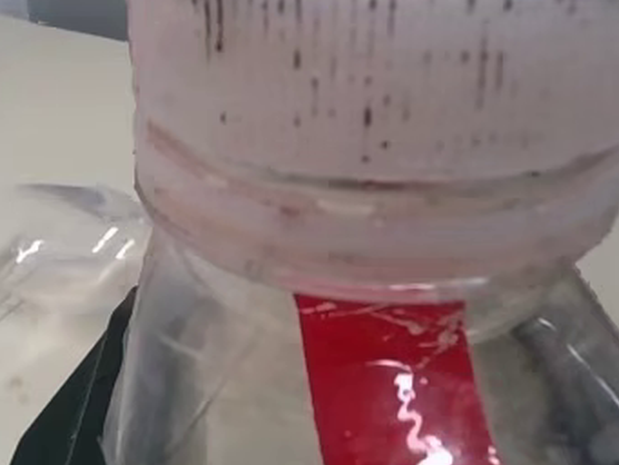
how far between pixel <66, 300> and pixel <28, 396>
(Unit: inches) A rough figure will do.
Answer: 2 inches
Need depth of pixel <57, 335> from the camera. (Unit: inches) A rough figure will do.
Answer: 13 inches
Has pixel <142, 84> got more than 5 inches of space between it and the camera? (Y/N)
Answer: N
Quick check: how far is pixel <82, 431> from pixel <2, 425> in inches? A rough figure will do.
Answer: 10 inches
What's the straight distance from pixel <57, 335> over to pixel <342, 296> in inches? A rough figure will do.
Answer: 12 inches
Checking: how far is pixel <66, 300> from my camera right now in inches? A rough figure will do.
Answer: 13 inches
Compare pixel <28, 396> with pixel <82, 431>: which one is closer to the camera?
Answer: pixel <82, 431>
